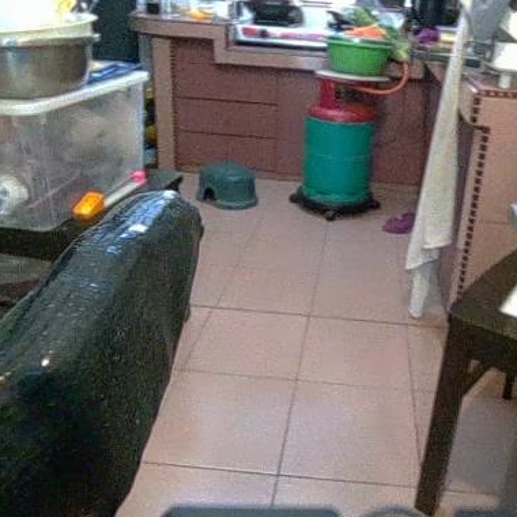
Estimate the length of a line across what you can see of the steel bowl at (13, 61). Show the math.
Physical size ≈ 10.1 cm
Opposite edges: (13, 97), (14, 38)
Size in the image = √((14 - 13)² + (97 - 38)²) = 59 px
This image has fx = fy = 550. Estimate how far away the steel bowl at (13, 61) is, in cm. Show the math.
Depth = focal length · physical size / size in the image = 550 · 10.1 / 59 = 94.2 cm
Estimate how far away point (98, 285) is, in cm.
6.6
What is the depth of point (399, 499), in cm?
101.5
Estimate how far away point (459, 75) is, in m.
1.26
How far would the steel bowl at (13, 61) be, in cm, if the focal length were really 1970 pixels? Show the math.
Depth = focal length · physical size / size in the image = 1970 · 10.1 / 59 = 337.2 cm
